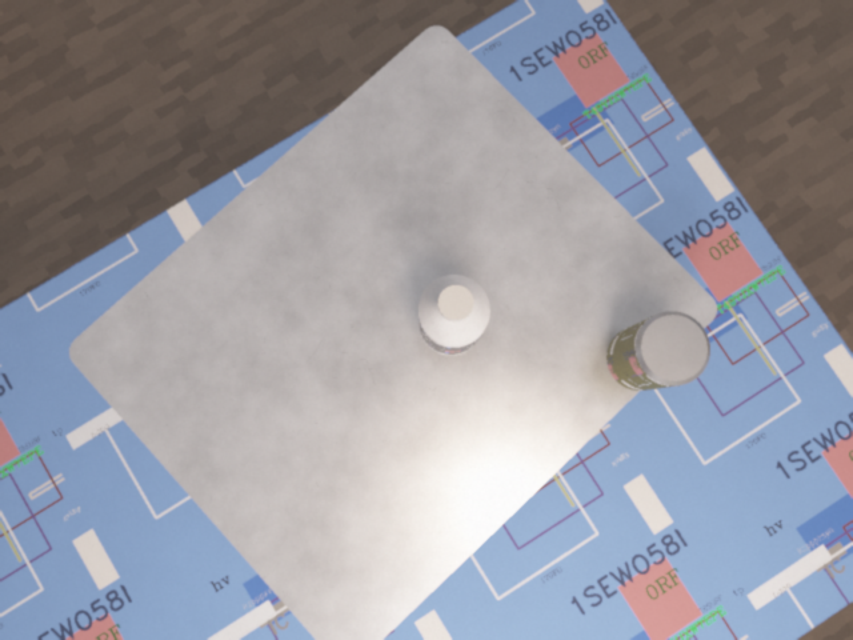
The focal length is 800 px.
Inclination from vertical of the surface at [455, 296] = 90 degrees
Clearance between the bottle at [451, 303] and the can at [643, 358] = 5.1 inches
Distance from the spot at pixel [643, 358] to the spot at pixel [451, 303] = 6.9 inches
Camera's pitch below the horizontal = 83 degrees
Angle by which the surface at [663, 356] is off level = 0 degrees
